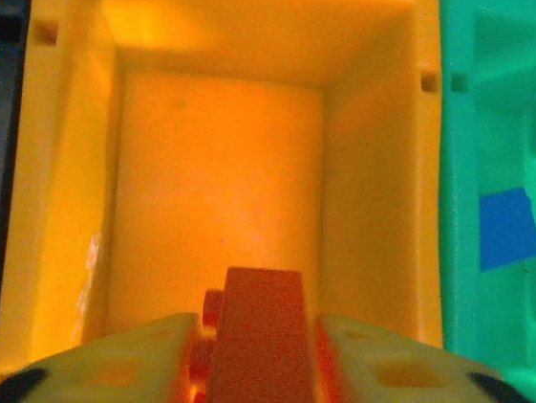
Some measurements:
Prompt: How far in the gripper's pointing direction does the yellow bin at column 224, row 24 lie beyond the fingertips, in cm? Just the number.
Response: 7.8

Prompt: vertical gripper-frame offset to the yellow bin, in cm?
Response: up: 6.7

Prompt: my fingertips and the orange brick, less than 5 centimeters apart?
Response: Yes

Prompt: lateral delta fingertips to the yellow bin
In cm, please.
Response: left: 1.2

